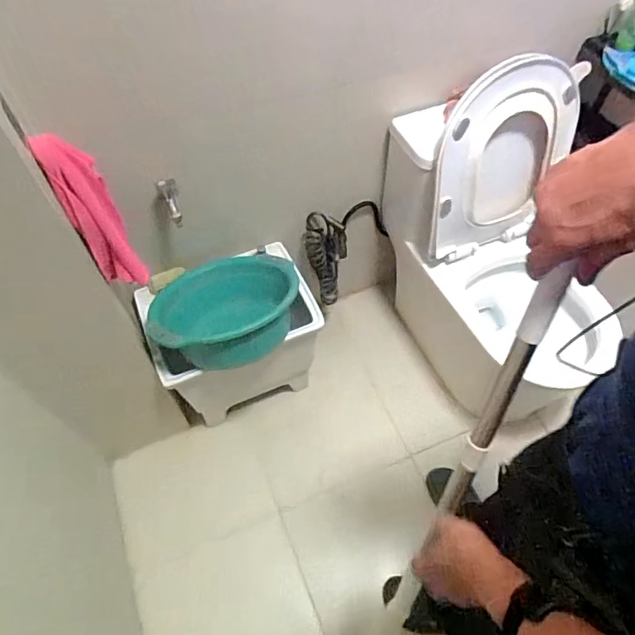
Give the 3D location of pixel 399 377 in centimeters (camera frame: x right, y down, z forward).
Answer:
(24.7, 18.2, 147.0)

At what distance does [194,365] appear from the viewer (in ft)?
3.652

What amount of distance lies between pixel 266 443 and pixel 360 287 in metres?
0.557

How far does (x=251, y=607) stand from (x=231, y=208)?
1.009 m

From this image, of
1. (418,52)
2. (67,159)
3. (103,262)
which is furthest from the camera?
(418,52)

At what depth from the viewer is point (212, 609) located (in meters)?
1.237

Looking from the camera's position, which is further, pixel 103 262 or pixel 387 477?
pixel 387 477

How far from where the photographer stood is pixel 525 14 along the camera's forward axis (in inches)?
40.63

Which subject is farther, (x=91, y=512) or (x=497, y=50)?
(x=91, y=512)

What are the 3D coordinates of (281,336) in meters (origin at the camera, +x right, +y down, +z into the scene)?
(-0.081, 0.043, 1.093)

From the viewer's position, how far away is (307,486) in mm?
1385

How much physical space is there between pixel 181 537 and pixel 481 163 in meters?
1.210

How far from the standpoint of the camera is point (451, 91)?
114.6 centimetres

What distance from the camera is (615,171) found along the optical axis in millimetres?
375

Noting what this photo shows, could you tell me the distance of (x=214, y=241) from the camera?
1.225 metres

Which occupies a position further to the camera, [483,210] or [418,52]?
[483,210]

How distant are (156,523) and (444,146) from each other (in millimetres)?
1194

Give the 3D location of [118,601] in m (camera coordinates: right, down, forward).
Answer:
(-0.497, 0.711, 1.215)

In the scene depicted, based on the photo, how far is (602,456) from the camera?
0.457 m

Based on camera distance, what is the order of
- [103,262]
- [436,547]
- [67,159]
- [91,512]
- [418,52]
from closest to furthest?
1. [436,547]
2. [67,159]
3. [103,262]
4. [418,52]
5. [91,512]

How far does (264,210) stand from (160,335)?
1.381ft

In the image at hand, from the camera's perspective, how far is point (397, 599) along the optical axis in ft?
2.465

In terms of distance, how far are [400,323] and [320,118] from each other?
693mm
